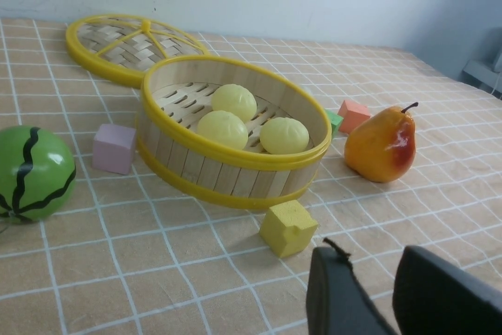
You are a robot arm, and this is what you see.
Side to side, the width of the basket is about 7.7 inches.
The camera is separated from the basket by 15.9 inches.
